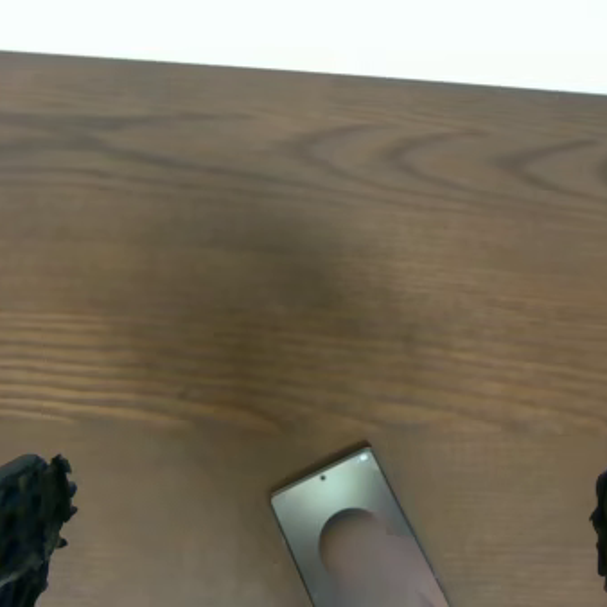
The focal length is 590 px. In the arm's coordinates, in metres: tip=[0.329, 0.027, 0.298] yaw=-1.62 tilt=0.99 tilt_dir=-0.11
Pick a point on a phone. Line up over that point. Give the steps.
Phone: pixel (358, 555)
Spot straight below the gripper: (281, 586)
Offset right in the image: about 0.046 m
Offset up in the image: about 0.017 m
Image right, in the arm's axes = (cos(yaw), sin(yaw)) = (cos(-1.62), sin(-1.62)) = (-0.049, -0.999)
Image up, in the arm's axes = (-sin(yaw), cos(yaw)) = (0.999, -0.049)
Move = offset right * image right + offset up * image up = 0.046 * (-0.049, -0.999) + 0.017 * (0.999, -0.049) = (0.015, -0.047) m
Goal = tip + move = (0.329, 0.027) + (0.015, -0.047) = (0.344, -0.020) m
Length of the move = sqrt(0.015^2 + (-0.047)^2) = 0.049 m
Lined up before the move (within 0.02 m)? 0.049 >= 0.02, so no
